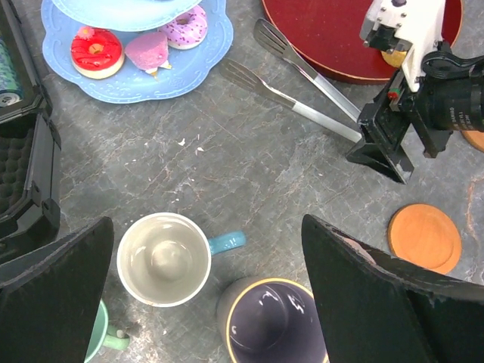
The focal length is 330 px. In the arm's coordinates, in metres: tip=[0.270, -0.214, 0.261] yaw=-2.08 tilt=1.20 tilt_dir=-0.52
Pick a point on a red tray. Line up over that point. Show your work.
Red tray: at (319, 24)
Spot straight below the gripper: (202, 255)
Gap right in the image ≈ 0.173 m
Gap up in the image ≈ 0.341 m
Image right, in the arm's axes = (cos(yaw), sin(yaw)) = (cos(-2.08), sin(-2.08)) = (-0.487, -0.873)
Image up, in the arm's axes = (-sin(yaw), cos(yaw)) = (0.873, -0.487)
Move = gap right · image right + gap up · image up = 0.173 · (-0.487, -0.873) + 0.341 · (0.873, -0.487) = (0.213, -0.317) m
New position = tip + move = (0.270, -0.214) + (0.213, -0.317) = (0.483, -0.531) m
Length of the move = √(0.213² + (-0.317)²) = 0.382 m
Lined up to begin with (within 0.02 m)? 0.382 ≥ 0.02, so no
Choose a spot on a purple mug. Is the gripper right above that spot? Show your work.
Purple mug: at (265, 310)
Spot straight below the gripper: (202, 255)
Gap right in the image ≈ 0.070 m
Gap up in the image ≈ -0.052 m
Image right, in the arm's axes = (cos(yaw), sin(yaw)) = (cos(-2.08), sin(-2.08)) = (-0.487, -0.873)
Image up, in the arm's axes = (-sin(yaw), cos(yaw)) = (0.873, -0.487)
Move = gap right · image right + gap up · image up = 0.070 · (-0.487, -0.873) + (-0.052) · (0.873, -0.487) = (-0.079, -0.036) m
New position = tip + move = (0.270, -0.214) + (-0.079, -0.036) = (0.191, -0.250) m
Length of the move = √((-0.079)² + (-0.036)²) = 0.087 m
Lined up (within 0.02 m)? 0.087 ≥ 0.02, so no
